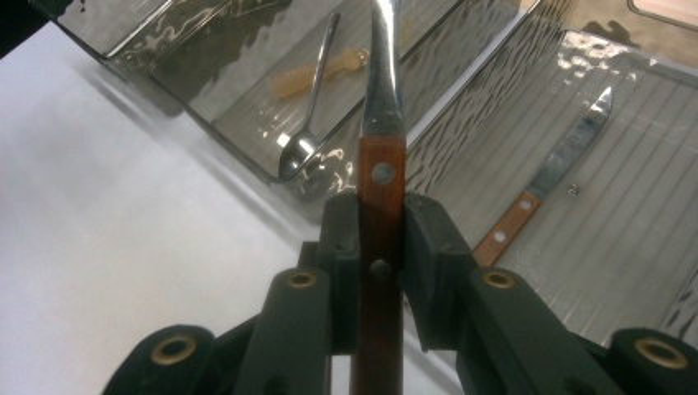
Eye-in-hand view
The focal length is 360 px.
the wood-handled fork at column 382, row 124 vs the metal spoon at column 305, row 130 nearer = wood-handled fork
measured depth of the wood-handled knife at column 549, row 185 (cm) = 23.9
nearer item, pixel column 242, row 195 vs pixel column 685, row 252 = pixel column 685, row 252
pixel column 255, row 130 camera range (cm) = 30.7
distance from camera to pixel column 139, row 297 (cm) = 26.5
d(the wood-handled knife at column 549, row 185, the wood-handled fork at column 382, row 124) (cm) = 20.0
depth reading for pixel column 353, row 214 (cm) = 8.4
